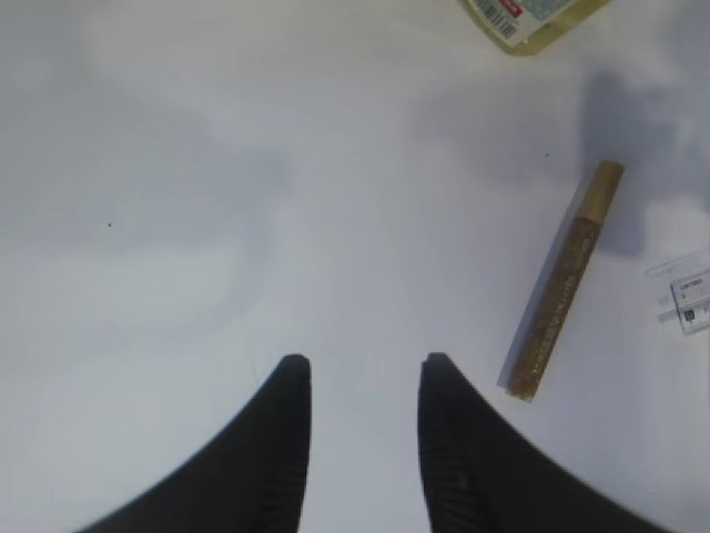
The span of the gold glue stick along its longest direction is 12.9 cm.
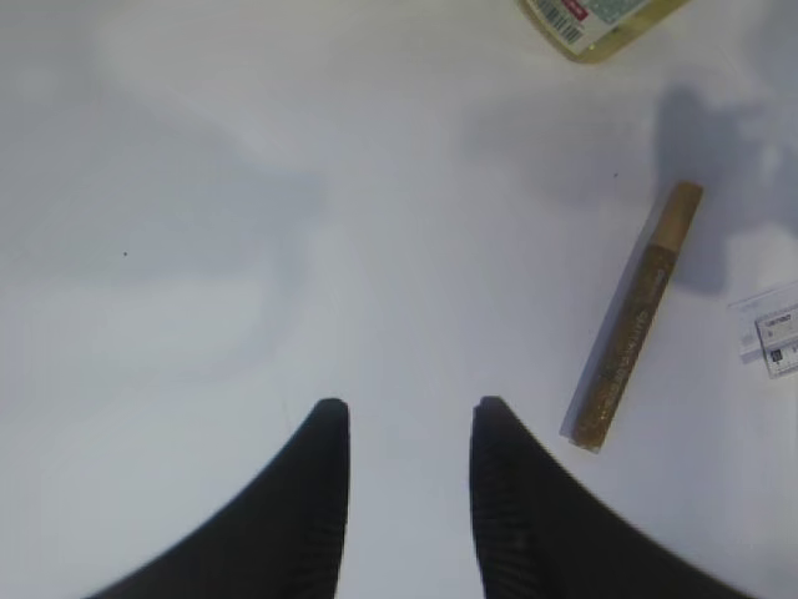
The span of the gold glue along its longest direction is 13.0 cm.
